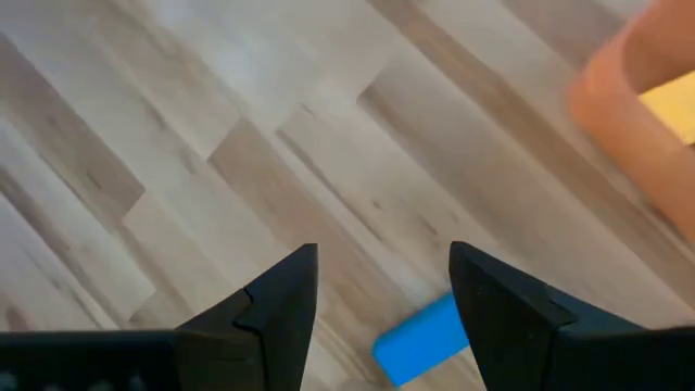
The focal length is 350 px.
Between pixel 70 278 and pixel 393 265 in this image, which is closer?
pixel 393 265

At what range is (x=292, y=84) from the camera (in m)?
0.208

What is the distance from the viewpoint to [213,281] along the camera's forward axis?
0.226 meters

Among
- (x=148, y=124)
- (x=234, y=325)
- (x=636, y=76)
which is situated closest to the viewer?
(x=234, y=325)

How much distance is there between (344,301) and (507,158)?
12.3 cm

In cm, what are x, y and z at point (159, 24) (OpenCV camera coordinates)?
(-12.4, -10.9, 22.2)

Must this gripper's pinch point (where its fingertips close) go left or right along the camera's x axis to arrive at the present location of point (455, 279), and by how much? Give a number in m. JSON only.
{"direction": "right", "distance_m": 0.018}

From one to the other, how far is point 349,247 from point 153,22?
7.43 inches

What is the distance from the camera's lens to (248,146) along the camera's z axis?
0.216m

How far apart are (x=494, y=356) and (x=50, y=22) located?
0.324 meters

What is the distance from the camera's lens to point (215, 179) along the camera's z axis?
0.221 m

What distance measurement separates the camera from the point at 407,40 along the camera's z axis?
0.194 metres

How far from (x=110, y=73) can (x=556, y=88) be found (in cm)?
27.2

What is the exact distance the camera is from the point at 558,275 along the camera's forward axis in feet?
0.616

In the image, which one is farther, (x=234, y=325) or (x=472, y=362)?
(x=472, y=362)

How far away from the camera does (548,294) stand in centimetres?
7.0

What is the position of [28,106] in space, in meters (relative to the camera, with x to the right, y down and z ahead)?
(-0.228, -0.063, 0.244)

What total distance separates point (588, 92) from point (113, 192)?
27.7 cm

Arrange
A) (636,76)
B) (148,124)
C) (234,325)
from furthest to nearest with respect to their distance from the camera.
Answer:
(148,124)
(636,76)
(234,325)

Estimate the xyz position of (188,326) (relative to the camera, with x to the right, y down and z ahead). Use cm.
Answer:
(-2.9, 2.2, 6.0)

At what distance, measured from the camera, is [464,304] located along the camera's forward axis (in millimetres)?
93

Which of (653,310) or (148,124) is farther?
(148,124)

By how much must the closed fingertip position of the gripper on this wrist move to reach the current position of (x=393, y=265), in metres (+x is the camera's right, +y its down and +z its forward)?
(0.012, 0.021, 0.095)

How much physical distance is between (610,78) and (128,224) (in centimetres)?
27.3

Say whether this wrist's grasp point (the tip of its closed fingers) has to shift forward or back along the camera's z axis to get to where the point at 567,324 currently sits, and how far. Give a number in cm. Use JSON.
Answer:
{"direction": "back", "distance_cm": 5.0}

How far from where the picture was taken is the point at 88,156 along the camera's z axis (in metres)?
0.238

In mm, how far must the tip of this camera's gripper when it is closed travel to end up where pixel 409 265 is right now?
98
